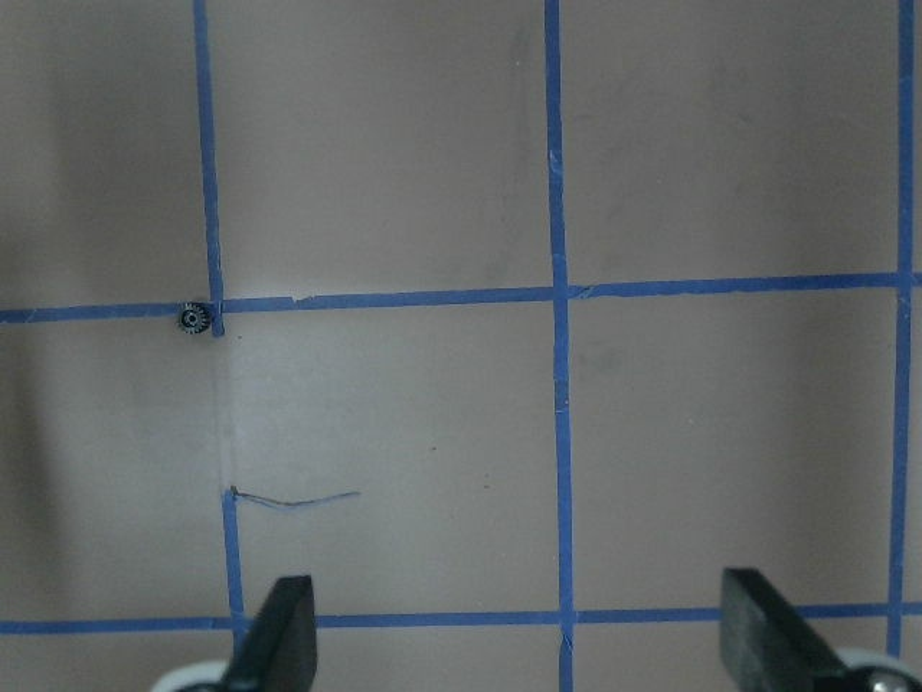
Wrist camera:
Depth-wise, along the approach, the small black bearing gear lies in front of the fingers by 32.0 centimeters.
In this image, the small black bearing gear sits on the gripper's left.
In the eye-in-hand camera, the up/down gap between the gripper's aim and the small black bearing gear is 4.4 centimeters up.
